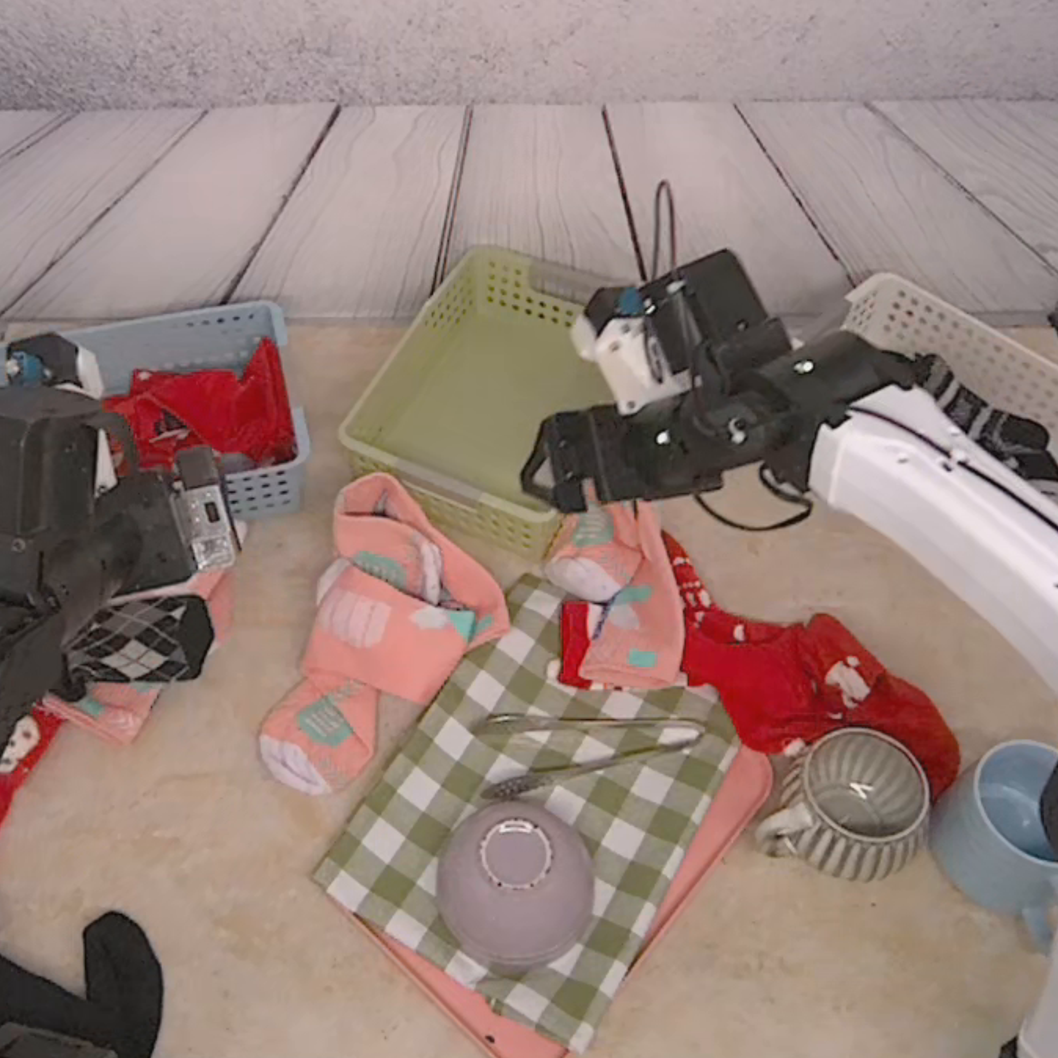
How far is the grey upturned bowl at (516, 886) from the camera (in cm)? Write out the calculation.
Edges: (435, 886), (598, 886)
True size ~ 11.5 cm
Size in the image = 598 - 435 = 163 px
Focal length ~ 1190 px
Depth = focal length * true size / size in the image = 1190 * 11.5 / 163 = 84.0 cm
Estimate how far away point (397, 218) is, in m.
1.173
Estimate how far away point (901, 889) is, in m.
0.861
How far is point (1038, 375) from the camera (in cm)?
109.7
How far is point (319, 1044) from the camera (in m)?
0.805
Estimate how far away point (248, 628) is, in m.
1.006
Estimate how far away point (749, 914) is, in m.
0.855
